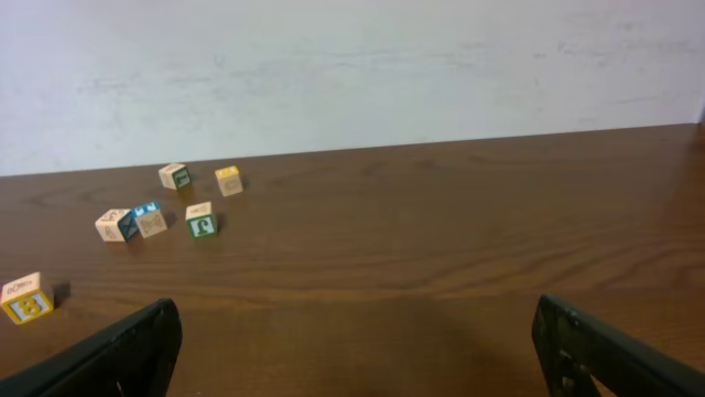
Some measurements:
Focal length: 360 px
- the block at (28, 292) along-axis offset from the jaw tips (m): 0.185
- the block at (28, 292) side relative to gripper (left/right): left
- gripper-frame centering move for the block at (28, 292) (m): left by 0.296; down by 0.144
